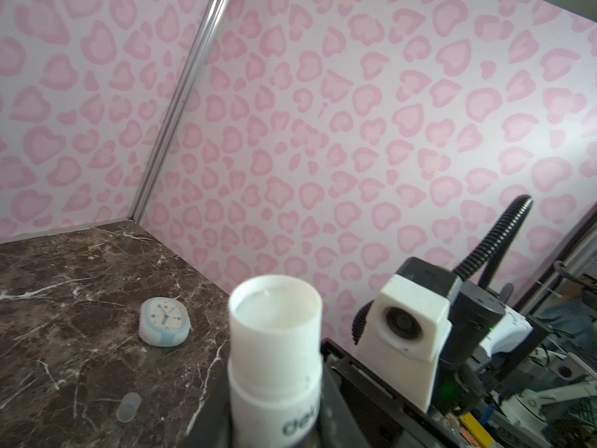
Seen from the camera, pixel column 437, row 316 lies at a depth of 133 millimeters.
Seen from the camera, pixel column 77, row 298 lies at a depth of 432 millimeters.
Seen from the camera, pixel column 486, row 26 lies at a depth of 602 millimeters.
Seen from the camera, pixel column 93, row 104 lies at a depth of 496 millimeters.
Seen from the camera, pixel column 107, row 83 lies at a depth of 503 millimeters.
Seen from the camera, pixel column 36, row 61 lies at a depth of 377 millimeters.
